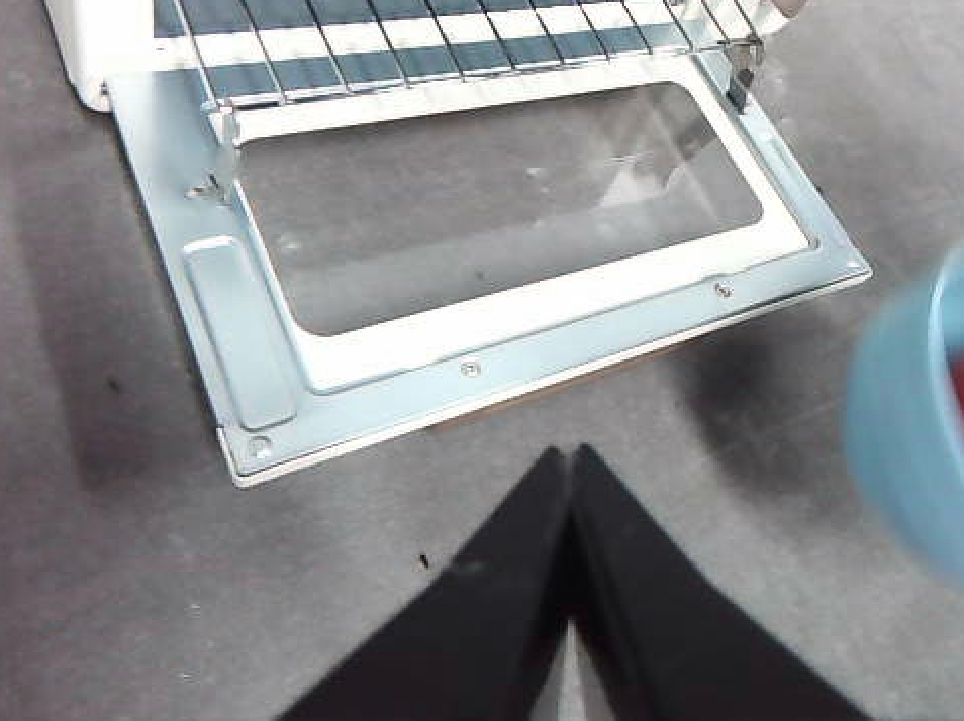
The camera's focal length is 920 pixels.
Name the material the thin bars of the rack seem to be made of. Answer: Metal wire
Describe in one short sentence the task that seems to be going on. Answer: The robot seems to be working around an open toaster oven, perhaps to put something in it or close its door.
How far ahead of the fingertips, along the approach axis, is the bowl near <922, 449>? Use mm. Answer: About 154 millimetres
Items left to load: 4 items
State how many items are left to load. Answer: There are 4 items left to load.
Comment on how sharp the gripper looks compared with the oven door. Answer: The gripper is blurry and out of focus, while the oven door is fairly sharp.
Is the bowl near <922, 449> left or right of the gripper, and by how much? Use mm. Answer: 114 millimetres to the right
